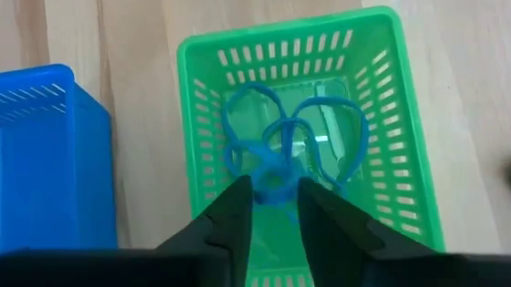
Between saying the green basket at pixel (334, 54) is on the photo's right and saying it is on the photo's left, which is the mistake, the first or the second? the second
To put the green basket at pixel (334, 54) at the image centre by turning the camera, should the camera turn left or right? right
